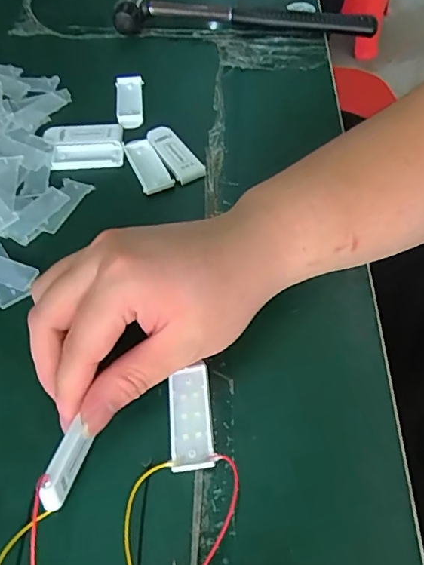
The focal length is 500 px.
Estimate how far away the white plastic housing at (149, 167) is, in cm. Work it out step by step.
Edges: (135, 140), (160, 192)
Physical size: about 4.1 cm
Size in pixels = sqrt((160 - 135)^2 + (192 - 140)^2) = 58 px
Depth = focal length * physical size / size in pixels = 500 * 4.1 / 58 = 35.3 cm
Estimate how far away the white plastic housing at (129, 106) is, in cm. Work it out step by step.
Edges: (129, 76), (130, 129)
Physical size: about 4.3 cm
Size in pixels = sqrt((130 - 129)^2 + (129 - 76)^2) = 53 px
Depth = focal length * physical size / size in pixels = 500 * 4.3 / 53 = 40.6 cm
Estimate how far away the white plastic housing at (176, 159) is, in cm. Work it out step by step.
Edges: (151, 129), (196, 180)
Physical size: about 4.9 cm
Size in pixels = sqrt((196 - 151)^2 + (180 - 129)^2) = 68 px
Depth = focal length * physical size / size in pixels = 500 * 4.9 / 68 = 36.0 cm
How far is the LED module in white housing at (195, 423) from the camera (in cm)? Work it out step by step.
Edges: (185, 368), (194, 471)
Physical size: about 5.1 cm
Size in pixels = sqrt((194 - 185)^2 + (471 - 368)^2) = 103 px
Depth = focal length * physical size / size in pixels = 500 * 5.1 / 103 = 24.8 cm
